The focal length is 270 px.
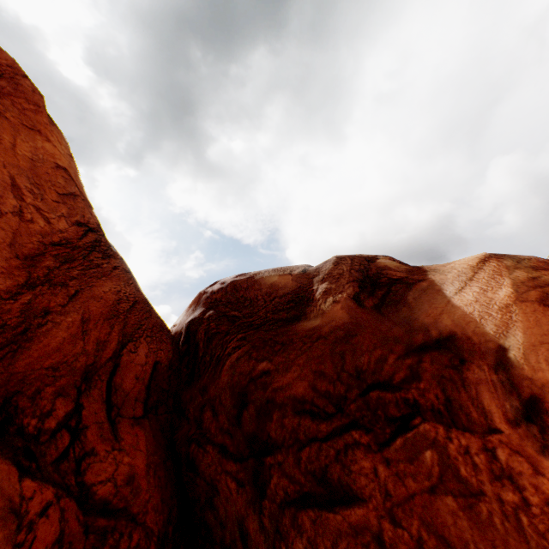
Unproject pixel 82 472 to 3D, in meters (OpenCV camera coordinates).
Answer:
(-4.19, 4.32, 5.99)

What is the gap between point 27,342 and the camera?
611cm

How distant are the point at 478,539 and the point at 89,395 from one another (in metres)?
8.92

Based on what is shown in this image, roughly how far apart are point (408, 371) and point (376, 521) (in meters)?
3.30

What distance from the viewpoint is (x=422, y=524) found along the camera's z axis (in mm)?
5520

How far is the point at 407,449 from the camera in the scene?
6.12 meters

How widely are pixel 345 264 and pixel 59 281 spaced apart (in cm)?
974

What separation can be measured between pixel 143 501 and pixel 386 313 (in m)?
8.62

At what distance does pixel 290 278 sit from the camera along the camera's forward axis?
12.6 m

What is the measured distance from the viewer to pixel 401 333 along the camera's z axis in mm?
8477

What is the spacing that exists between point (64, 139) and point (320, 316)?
1097 cm

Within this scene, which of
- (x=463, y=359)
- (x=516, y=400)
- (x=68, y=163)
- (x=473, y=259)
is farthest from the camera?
(x=68, y=163)

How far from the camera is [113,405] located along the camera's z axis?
7.84 m

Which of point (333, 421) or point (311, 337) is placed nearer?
point (333, 421)

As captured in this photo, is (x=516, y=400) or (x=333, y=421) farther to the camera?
(x=333, y=421)

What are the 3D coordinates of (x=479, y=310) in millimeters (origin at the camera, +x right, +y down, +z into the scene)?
(5467, 970, 7305)

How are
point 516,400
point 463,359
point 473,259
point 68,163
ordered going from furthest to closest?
point 68,163
point 473,259
point 463,359
point 516,400

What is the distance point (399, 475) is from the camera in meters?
5.97

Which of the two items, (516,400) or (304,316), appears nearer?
(516,400)

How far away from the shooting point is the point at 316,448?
7066 mm

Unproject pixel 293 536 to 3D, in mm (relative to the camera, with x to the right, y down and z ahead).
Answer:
(460, 6246, 6543)

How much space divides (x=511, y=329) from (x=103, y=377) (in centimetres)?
1063

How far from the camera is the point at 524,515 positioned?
4902mm
